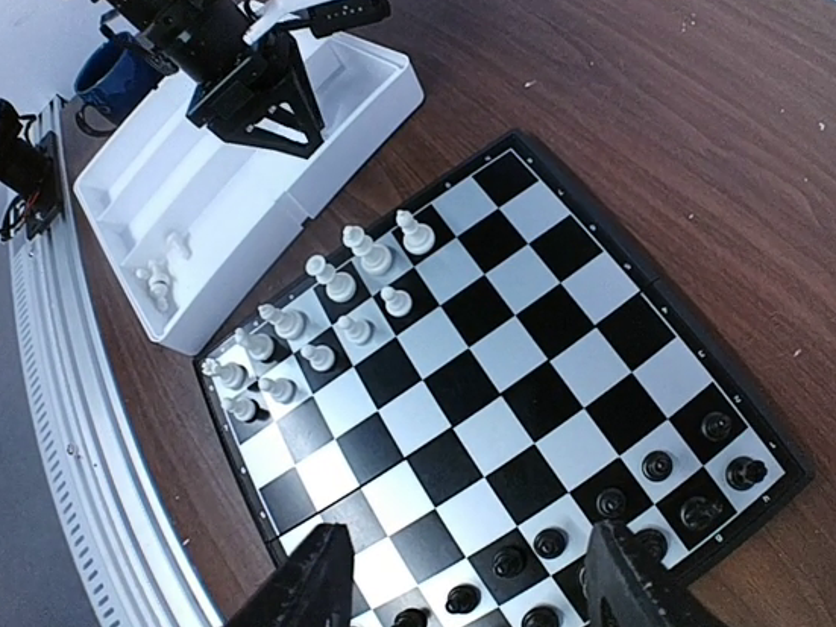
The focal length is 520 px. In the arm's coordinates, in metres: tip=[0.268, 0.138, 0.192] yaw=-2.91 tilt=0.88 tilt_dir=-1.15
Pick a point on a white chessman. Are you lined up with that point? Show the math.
White chessman: at (374, 257)
Going straight down, the gripper lands at: (542, 522)
Error right in the image ≈ -0.094 m
Error up in the image ≈ 0.157 m
Image right, in the arm's axes = (cos(yaw), sin(yaw)) = (cos(-2.91), sin(-2.91)) = (-0.973, -0.230)
Image up, in the arm's axes = (-sin(yaw), cos(yaw)) = (0.230, -0.973)
Move = error right * image right + error up * image up = -0.094 * (-0.973, -0.230) + 0.157 * (0.230, -0.973) = (0.128, -0.131) m
New position = tip + move = (0.268, 0.138) + (0.128, -0.131) = (0.396, 0.007) m
Distance to move = sqrt(0.128^2 + (-0.131)^2) = 0.183 m
Lined up (within 0.02 m)? 0.183 >= 0.02, so no
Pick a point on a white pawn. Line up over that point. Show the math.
White pawn: at (418, 236)
Going straight down, the gripper lands at: (542, 522)
Error right in the image ≈ -0.064 m
Error up in the image ≈ 0.167 m
Image right, in the arm's axes = (cos(yaw), sin(yaw)) = (cos(-2.91), sin(-2.91)) = (-0.973, -0.230)
Image up, in the arm's axes = (-sin(yaw), cos(yaw)) = (0.230, -0.973)
Move = error right * image right + error up * image up = -0.064 * (-0.973, -0.230) + 0.167 * (0.230, -0.973) = (0.101, -0.148) m
New position = tip + move = (0.268, 0.138) + (0.101, -0.148) = (0.369, -0.010) m
Distance to move = sqrt(0.101^2 + (-0.148)^2) = 0.179 m
Lined up before the move (within 0.02 m)? 0.179 >= 0.02, so no
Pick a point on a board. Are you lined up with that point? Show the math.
Board: at (546, 363)
Going straight down, the gripper lands at: (542, 522)
Error right in the image ≈ 0.006 m
Error up in the image ≈ 0.084 m
Image right, in the arm's axes = (cos(yaw), sin(yaw)) = (cos(-2.91), sin(-2.91)) = (-0.973, -0.230)
Image up, in the arm's axes = (-sin(yaw), cos(yaw)) = (0.230, -0.973)
Move = error right * image right + error up * image up = 0.006 * (-0.973, -0.230) + 0.084 * (0.230, -0.973) = (0.013, -0.083) m
New position = tip + move = (0.268, 0.138) + (0.013, -0.083) = (0.281, 0.055) m
Distance to move = sqrt(0.013^2 + (-0.083)^2) = 0.084 m
Lined up (within 0.02 m)? 0.084 >= 0.02, so no
